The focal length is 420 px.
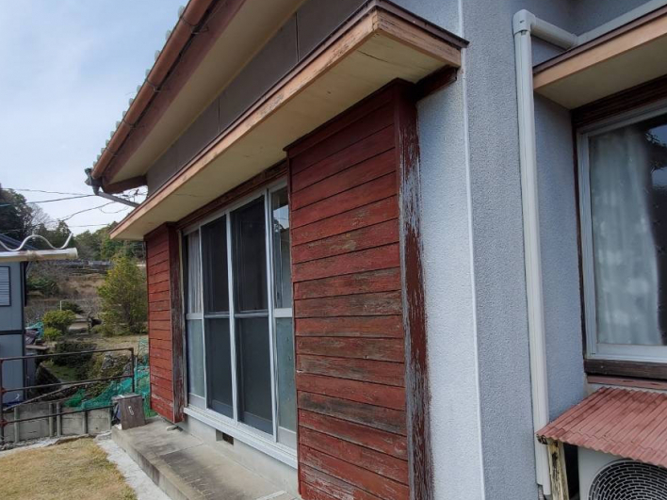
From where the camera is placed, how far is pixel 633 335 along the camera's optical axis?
222cm

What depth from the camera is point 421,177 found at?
2162 millimetres

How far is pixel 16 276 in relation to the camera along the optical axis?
14.8 meters

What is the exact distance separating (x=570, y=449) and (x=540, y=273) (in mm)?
1032

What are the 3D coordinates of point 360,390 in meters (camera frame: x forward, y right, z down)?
(2.21, 0.15, 0.77)

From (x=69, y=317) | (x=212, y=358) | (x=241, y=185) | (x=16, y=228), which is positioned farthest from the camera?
(x=16, y=228)

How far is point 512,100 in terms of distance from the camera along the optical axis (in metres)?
2.18

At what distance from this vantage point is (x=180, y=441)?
4.66 meters

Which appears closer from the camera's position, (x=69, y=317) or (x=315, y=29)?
(x=315, y=29)

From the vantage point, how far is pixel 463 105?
6.52 ft

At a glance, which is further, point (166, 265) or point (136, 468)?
point (166, 265)

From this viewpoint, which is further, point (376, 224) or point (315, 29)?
point (315, 29)

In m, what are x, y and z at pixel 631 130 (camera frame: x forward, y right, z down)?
(2.33, 1.62, -0.63)

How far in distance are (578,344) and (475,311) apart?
908 millimetres

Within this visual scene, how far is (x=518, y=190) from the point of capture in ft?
7.04

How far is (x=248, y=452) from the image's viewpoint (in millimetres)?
3613

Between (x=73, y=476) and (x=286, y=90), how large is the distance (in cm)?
427

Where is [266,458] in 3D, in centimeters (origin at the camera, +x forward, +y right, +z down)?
(334, -55, 173)

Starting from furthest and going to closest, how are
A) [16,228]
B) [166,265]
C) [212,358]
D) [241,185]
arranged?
[16,228]
[166,265]
[212,358]
[241,185]

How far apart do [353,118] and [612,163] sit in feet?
4.81

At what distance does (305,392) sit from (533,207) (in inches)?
66.9

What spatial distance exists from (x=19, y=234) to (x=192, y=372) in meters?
21.2

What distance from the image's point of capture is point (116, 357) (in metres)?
18.0
